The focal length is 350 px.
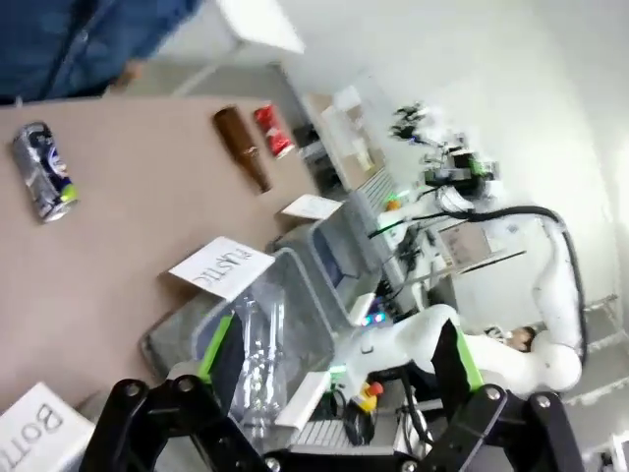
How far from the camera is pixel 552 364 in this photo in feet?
2.217

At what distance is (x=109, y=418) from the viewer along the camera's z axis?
0.254 feet

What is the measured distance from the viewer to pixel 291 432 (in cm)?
45.3

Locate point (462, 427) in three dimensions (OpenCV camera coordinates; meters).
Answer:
(0.038, 0.047, 0.083)

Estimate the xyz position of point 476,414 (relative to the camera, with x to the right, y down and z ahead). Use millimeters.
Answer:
(44, 45, 87)

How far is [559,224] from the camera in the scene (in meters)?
0.629

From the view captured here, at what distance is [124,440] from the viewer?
73 mm

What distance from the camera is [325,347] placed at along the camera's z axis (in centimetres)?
60.6

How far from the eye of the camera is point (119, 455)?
6.8 cm

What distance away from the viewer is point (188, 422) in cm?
9.0

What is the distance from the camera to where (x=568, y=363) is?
0.661 m

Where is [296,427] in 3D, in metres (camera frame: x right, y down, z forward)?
(-0.036, 0.244, 0.458)
